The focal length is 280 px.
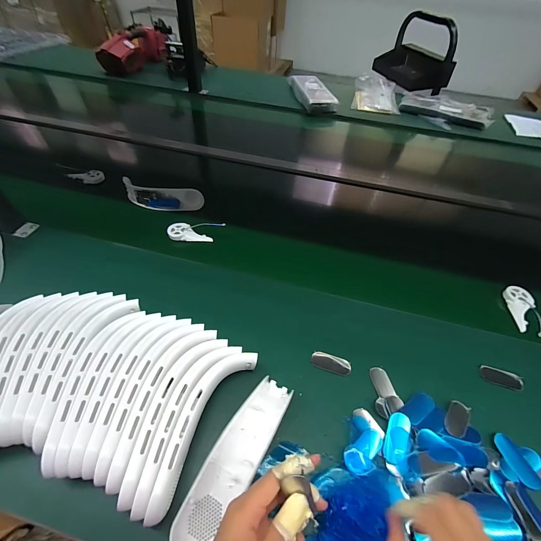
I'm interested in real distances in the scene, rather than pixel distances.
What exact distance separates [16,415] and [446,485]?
0.50 meters

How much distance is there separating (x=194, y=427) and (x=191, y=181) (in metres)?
1.20

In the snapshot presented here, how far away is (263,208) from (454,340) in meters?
0.54

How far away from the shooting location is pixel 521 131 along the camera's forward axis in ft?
3.33

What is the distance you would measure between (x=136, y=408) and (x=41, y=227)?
1.608ft

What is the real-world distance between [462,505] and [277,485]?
15.7 centimetres

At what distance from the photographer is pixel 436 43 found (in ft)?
3.91

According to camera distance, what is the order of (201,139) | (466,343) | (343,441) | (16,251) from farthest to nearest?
(201,139), (16,251), (466,343), (343,441)

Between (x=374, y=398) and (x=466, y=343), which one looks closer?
(x=374, y=398)

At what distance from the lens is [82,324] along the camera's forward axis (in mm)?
396

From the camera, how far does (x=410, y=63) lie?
4.533ft

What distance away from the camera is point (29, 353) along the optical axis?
0.36 metres

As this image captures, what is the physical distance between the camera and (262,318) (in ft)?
1.48

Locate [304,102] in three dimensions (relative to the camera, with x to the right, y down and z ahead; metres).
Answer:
(0.127, -0.632, 1.050)

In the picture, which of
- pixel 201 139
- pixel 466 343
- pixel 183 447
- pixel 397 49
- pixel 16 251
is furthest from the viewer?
pixel 397 49

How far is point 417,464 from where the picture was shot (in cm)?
33.7

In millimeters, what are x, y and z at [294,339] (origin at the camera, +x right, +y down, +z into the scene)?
(37, 109, 439)

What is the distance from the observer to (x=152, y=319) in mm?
411

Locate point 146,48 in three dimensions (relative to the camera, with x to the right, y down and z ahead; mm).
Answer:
(-547, -978, 1226)

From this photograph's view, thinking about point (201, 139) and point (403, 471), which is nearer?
point (403, 471)

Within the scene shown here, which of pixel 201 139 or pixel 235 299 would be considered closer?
pixel 235 299

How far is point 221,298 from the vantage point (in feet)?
1.48

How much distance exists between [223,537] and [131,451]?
0.14 metres
